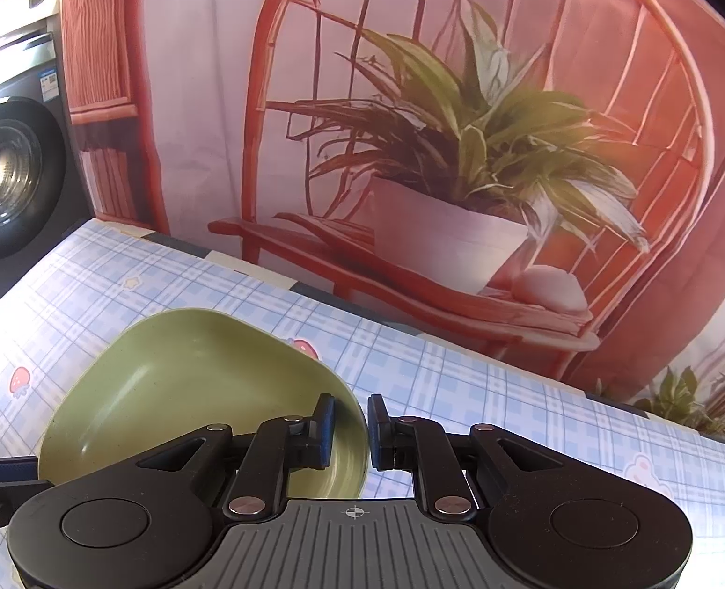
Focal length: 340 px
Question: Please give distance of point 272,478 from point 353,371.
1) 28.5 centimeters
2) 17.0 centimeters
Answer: 2

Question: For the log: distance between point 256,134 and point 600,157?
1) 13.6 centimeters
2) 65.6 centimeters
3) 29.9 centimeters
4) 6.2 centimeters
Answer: 3

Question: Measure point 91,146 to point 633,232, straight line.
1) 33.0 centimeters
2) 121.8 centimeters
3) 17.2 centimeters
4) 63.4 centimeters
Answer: 4

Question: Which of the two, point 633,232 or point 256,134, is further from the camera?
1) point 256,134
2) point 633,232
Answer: 1

